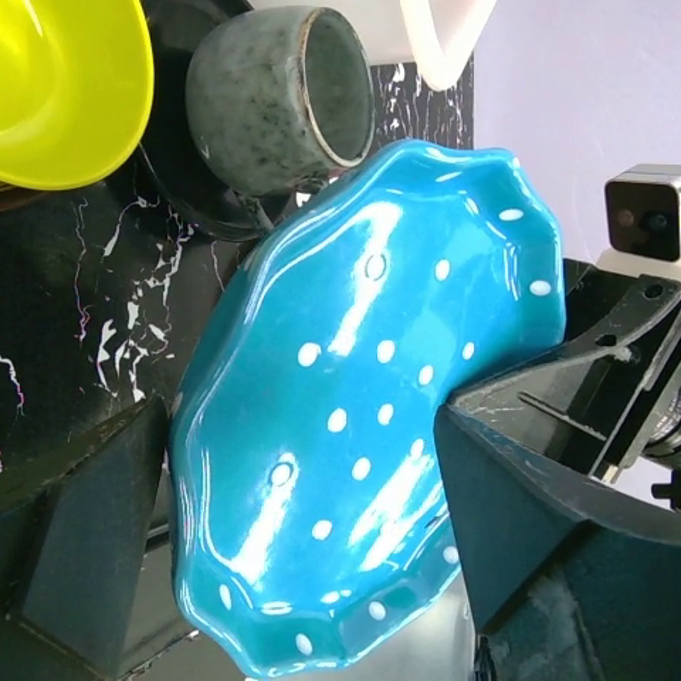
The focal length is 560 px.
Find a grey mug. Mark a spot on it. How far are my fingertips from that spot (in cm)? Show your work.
Where the fingertips would meet: at (304, 417), depth ≈ 14.9 cm
Grey mug: at (281, 92), depth ≈ 26.1 cm
Forward = object depth - fingertip depth = 26.1 - 14.9 = 11.2 cm
Right of the fingertips ≈ -1.2 cm
Down from the fingertips ≈ -13.9 cm
Total distance = √(forward² + right² + down²) = √(11.2² + (-1.2)² + (-13.9)²) = 17.9 cm
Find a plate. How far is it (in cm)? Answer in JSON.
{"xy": [380, 412], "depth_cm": 20.1}
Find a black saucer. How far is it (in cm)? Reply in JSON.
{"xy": [189, 185], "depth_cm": 30.2}
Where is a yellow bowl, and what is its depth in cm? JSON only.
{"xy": [12, 85], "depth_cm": 22.2}
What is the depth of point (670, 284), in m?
0.242
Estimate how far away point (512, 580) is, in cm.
9.6
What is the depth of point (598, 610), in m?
0.069
